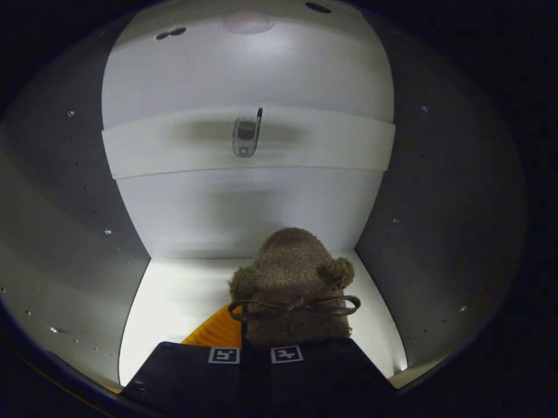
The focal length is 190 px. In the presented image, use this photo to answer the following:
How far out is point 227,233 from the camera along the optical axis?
24.4 cm

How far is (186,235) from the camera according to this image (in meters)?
0.24

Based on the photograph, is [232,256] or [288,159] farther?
[232,256]

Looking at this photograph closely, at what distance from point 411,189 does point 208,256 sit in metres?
0.29

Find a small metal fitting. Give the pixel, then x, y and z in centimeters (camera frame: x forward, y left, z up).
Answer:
(246, 134), at (17.3, 3.0, 8.4)

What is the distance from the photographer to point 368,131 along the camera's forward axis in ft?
0.61

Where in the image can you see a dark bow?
(294, 305)

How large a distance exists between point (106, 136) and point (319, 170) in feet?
0.84

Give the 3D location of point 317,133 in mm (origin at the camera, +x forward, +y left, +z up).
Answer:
(183, -42, 90)

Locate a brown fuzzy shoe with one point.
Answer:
(292,261)

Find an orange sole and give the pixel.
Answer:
(220, 331)

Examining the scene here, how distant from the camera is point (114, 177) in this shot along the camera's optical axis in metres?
0.17

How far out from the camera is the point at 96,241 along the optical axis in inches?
5.12

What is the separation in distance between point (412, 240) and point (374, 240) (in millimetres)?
77

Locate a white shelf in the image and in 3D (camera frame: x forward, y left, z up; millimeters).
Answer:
(332,148), at (194, -60, 76)

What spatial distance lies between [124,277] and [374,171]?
1.176 ft

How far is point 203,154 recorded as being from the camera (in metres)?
0.18

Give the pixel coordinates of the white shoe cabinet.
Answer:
[170, 302]

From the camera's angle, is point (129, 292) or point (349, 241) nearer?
point (129, 292)

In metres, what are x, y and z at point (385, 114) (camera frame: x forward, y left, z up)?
(0.175, -0.131, 0.130)

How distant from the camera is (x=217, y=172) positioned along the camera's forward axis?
19.2 centimetres

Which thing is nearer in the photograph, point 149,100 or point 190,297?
point 149,100

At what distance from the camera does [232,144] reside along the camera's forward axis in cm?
17.7
